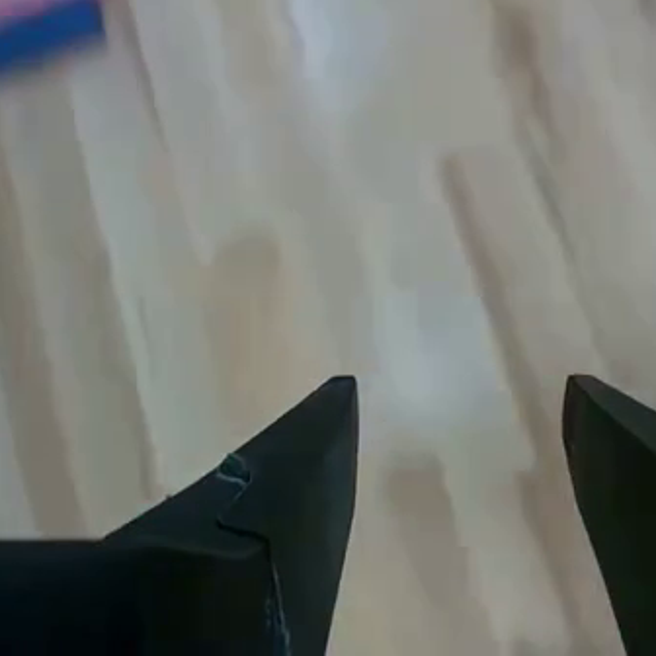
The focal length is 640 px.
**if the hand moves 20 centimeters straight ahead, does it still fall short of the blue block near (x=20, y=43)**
yes

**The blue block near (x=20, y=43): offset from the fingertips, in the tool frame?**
left by 0.226 meters / up by 0.066 meters / forward by 0.274 meters

